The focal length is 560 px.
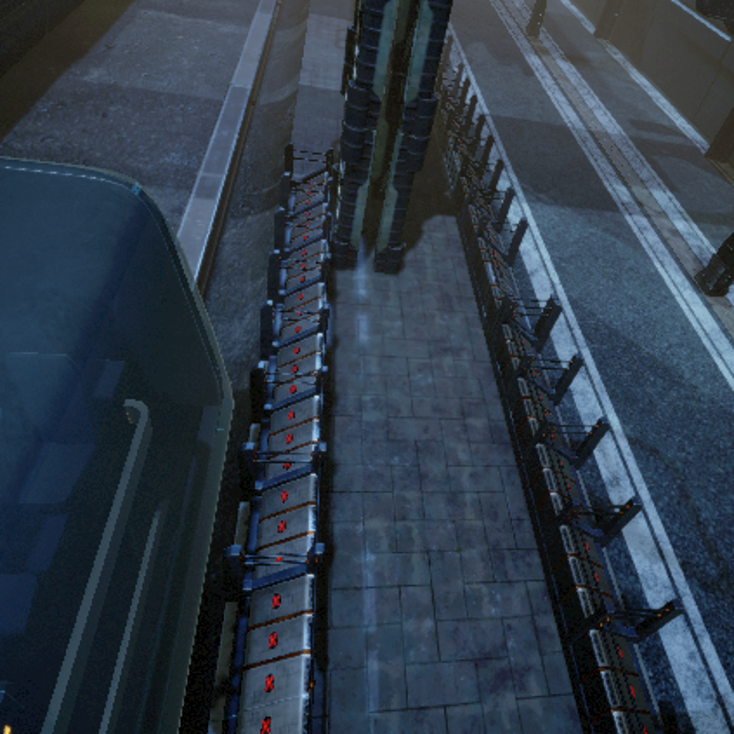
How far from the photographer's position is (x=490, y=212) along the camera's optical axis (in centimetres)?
1277

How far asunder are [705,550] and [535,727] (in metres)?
3.67

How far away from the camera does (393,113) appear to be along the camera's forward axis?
11008 millimetres

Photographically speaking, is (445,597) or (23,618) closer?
(23,618)

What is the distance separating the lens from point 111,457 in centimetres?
636

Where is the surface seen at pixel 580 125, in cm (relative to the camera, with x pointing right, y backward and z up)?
(730, -1742, 827)

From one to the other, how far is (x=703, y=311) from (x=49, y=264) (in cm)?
1236

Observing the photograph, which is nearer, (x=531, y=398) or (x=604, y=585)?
(x=604, y=585)

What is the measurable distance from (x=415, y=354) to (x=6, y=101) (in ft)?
44.7

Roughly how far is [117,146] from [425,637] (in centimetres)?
1372

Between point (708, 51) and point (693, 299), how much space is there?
1281 cm

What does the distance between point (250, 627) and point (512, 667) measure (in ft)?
10.0

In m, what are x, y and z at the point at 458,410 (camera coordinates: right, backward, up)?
(1.54, -9.13, -0.66)

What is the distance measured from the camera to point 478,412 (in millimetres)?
9148

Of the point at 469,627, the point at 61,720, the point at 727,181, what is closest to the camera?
the point at 61,720

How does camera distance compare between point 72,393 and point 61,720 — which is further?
point 72,393

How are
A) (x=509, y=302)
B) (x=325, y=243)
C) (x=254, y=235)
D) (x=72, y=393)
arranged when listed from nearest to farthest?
(x=72, y=393)
(x=509, y=302)
(x=325, y=243)
(x=254, y=235)

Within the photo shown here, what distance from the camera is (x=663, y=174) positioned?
15.9 metres

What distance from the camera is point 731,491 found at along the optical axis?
8734mm

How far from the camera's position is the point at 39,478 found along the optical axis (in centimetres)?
381

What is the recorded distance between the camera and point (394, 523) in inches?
307

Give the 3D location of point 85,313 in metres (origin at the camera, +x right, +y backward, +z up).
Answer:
(-2.32, -4.94, 0.49)

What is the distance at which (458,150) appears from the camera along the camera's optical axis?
1292 centimetres
